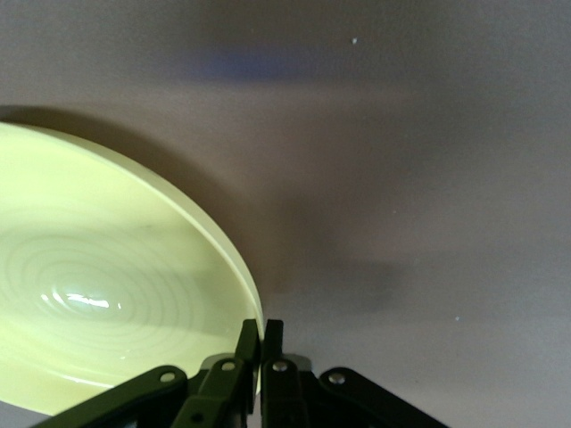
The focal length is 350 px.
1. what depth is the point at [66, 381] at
About 19.7 cm
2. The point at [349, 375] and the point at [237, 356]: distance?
About 4.1 cm
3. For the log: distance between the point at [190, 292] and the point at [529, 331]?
About 16.3 cm
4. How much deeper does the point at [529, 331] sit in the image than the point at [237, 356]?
About 4.0 cm
